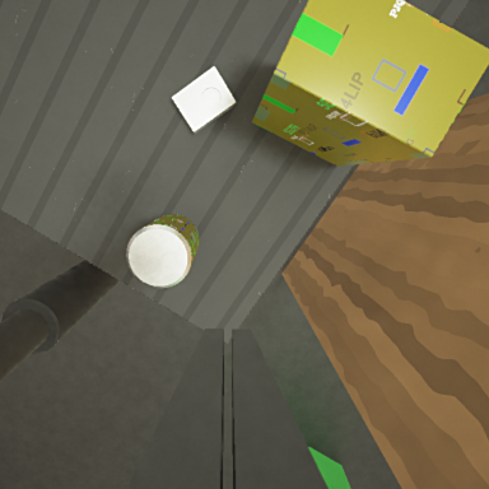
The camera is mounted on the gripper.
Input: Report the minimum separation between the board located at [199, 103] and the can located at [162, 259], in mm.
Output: 112
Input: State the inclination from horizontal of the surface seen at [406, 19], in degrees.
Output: 0
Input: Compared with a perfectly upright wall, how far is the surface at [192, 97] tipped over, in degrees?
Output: 90
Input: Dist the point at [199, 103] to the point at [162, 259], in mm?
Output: 207
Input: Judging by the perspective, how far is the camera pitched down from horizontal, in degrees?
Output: 78
